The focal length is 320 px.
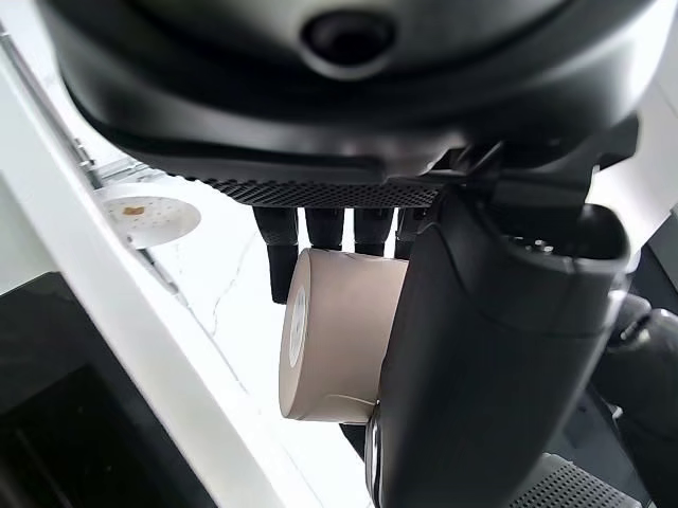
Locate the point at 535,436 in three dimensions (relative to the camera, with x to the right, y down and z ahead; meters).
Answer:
(0.037, 0.034, 0.066)

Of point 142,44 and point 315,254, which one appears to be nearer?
point 142,44

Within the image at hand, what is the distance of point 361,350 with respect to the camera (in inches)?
4.79

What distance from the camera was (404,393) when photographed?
0.075 metres

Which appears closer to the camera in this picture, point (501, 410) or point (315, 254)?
point (501, 410)

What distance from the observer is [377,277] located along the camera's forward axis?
13.3 centimetres

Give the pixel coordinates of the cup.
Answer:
(336, 334)

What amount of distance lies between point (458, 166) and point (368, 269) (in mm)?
72

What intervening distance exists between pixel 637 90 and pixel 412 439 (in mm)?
77

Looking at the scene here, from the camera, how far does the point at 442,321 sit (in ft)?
0.207

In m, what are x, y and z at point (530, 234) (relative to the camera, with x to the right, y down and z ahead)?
(0.032, -0.006, 0.059)

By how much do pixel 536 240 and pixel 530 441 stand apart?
4.2 cm

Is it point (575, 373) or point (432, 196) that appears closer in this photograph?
point (575, 373)

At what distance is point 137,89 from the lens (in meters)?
0.050

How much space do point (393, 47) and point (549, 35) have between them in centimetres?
2.0

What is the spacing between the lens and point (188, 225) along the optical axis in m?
0.570

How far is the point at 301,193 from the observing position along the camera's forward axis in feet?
0.308

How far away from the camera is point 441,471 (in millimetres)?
73
